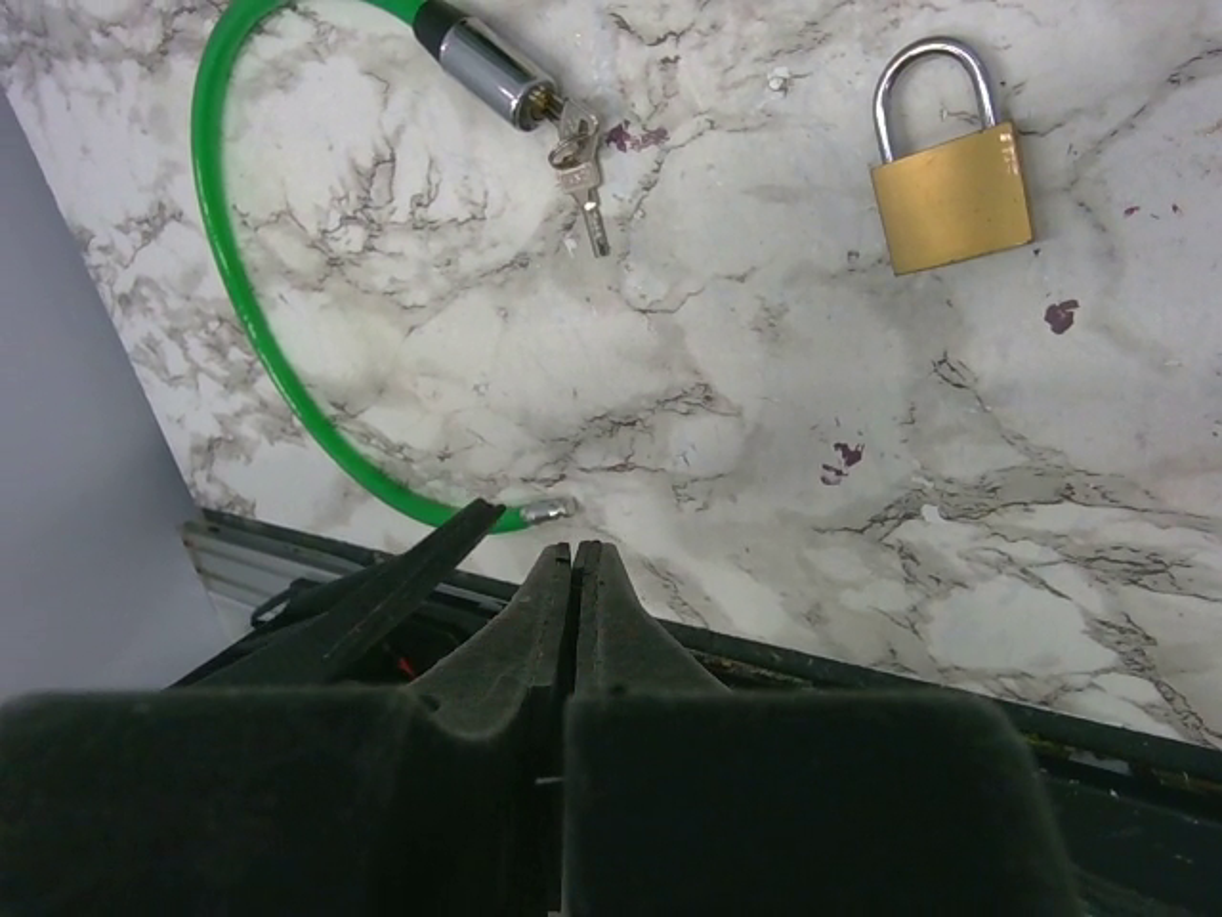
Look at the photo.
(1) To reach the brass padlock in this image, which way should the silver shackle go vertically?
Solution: Down.
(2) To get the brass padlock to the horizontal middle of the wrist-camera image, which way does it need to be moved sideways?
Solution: Left.
